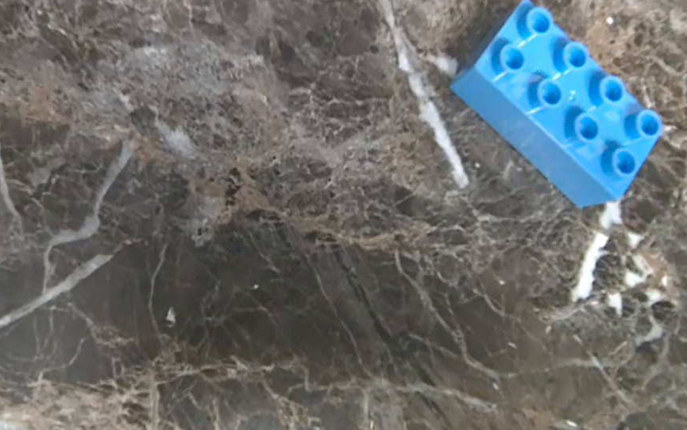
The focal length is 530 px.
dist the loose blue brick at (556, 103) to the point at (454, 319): 7.4cm
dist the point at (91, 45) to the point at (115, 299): 7.7cm
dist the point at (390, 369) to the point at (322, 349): 2.4cm
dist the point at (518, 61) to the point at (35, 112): 15.6cm
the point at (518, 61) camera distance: 18.1cm
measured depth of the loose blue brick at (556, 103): 18.1cm
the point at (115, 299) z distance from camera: 15.7cm
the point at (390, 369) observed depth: 17.8cm
